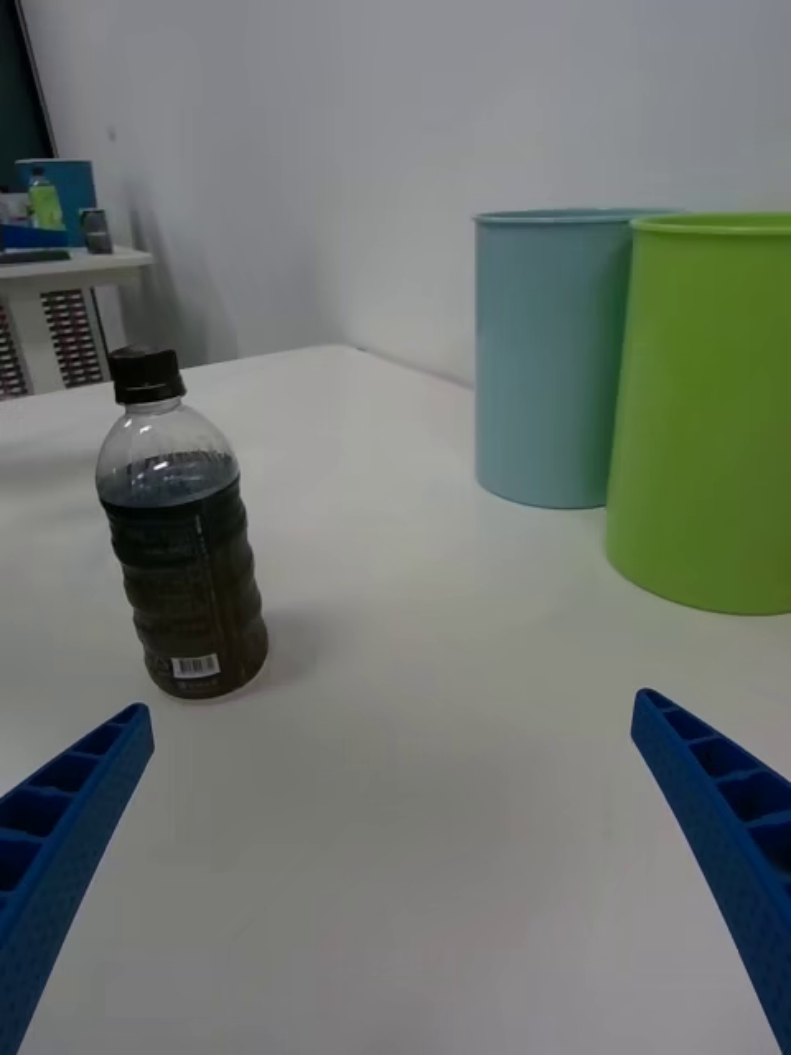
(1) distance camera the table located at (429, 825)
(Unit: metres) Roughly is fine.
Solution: roughly 0.28 metres
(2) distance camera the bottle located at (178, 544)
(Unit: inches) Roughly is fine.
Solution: roughly 12 inches
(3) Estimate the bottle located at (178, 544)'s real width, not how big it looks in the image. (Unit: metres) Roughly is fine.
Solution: roughly 0.06 metres
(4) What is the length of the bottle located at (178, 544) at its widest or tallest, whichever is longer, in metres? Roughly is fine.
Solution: roughly 0.18 metres
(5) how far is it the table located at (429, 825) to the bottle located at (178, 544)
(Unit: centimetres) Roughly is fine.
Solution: roughly 17 centimetres
